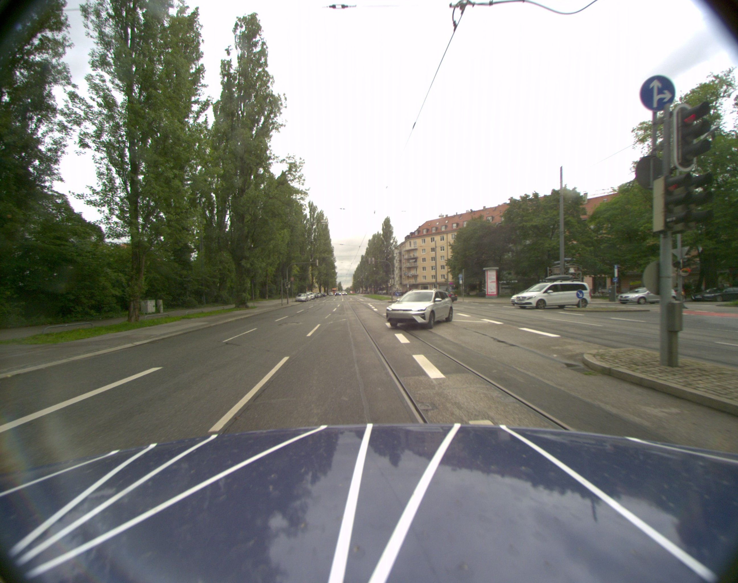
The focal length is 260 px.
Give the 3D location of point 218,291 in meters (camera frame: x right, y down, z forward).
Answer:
(-18.83, -0.33, 32.11)

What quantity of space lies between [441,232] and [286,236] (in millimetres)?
47086

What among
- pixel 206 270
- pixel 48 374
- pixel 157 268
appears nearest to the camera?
pixel 48 374

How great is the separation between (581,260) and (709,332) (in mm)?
28951

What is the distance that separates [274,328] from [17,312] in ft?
47.5

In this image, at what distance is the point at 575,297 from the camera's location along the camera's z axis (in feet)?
59.0

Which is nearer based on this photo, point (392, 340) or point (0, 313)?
point (392, 340)

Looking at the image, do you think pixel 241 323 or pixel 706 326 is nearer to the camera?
pixel 706 326

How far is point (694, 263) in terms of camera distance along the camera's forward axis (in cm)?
3821

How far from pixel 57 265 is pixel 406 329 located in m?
20.1

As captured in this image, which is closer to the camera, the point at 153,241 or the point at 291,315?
the point at 153,241

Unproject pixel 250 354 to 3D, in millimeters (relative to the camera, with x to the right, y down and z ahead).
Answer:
(-3299, 1656, 7114)

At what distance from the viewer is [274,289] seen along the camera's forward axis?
5200cm

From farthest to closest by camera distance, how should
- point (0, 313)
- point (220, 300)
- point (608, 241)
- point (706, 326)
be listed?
point (608, 241) > point (220, 300) > point (0, 313) > point (706, 326)

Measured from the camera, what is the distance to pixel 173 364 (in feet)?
21.6

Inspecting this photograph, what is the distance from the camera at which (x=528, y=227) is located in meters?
36.4

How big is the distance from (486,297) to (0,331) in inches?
1628

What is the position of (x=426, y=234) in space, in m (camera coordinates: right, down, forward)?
(16.95, -18.07, 78.20)

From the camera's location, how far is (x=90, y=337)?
35.1 feet

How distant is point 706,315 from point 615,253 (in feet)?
87.2

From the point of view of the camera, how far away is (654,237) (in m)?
4.18

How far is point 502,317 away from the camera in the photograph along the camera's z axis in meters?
13.5

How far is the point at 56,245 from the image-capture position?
14739 mm
